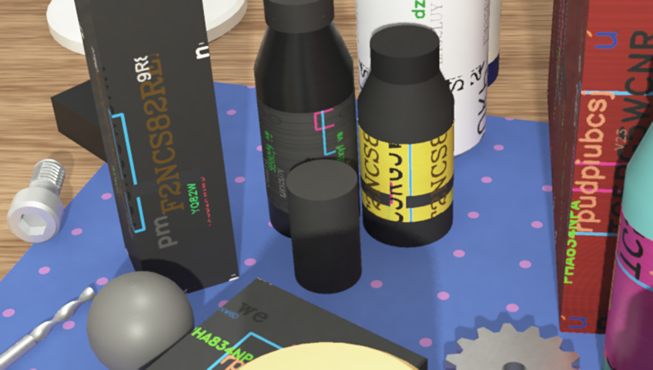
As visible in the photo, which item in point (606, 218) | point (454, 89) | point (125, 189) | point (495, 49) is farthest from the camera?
point (495, 49)

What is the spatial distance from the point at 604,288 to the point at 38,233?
0.860 ft

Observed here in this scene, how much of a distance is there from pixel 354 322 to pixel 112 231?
0.136 meters

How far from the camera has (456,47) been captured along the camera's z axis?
517 mm

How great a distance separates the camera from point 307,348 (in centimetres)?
27.5

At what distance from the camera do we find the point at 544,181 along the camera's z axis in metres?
0.538

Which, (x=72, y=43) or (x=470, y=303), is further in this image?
(x=72, y=43)

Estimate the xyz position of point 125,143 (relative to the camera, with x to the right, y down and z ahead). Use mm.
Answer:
(-80, -16, 430)

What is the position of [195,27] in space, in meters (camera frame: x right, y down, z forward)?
(-0.050, -0.060, 0.415)

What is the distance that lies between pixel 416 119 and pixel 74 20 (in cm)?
31.0

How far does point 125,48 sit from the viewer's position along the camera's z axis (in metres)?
0.409

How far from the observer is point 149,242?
0.460 metres

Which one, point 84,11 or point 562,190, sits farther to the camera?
point 562,190

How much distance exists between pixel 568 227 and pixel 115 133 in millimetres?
181

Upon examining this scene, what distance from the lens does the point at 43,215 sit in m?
0.509

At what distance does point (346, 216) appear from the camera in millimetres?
458

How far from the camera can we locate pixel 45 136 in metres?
0.602
